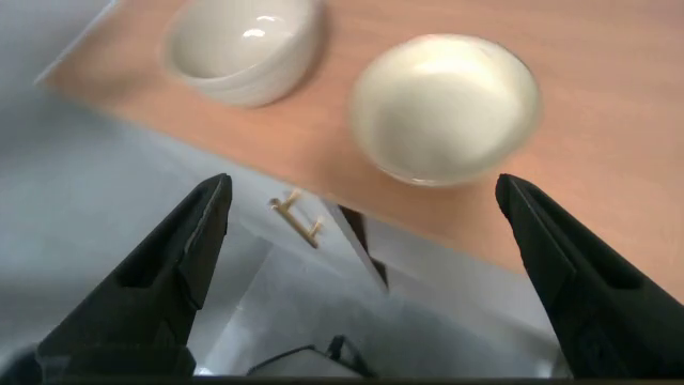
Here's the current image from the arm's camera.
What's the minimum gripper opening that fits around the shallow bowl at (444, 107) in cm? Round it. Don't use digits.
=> fifteen centimetres
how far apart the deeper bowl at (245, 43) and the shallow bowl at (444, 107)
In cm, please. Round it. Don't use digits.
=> twenty-two centimetres
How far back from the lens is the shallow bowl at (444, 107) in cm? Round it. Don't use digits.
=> thirty-one centimetres
